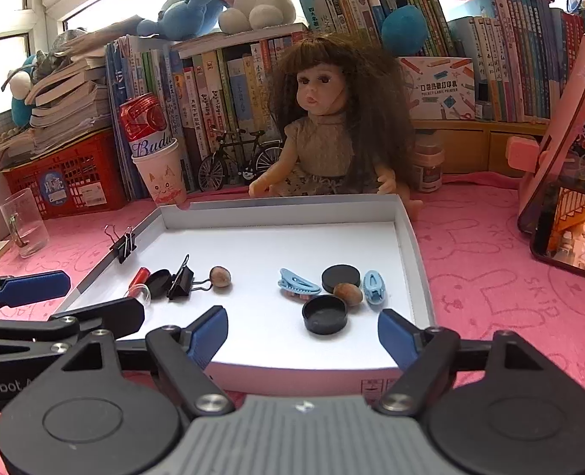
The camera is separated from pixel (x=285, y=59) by 34.7 centimeters.
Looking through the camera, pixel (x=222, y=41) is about 42.0 centimeters away.
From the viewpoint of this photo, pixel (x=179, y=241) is 37.1 centimeters away.
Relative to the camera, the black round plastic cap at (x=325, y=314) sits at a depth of 23.5 centimeters.
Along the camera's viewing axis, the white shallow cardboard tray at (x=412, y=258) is 25.2 centimeters out.
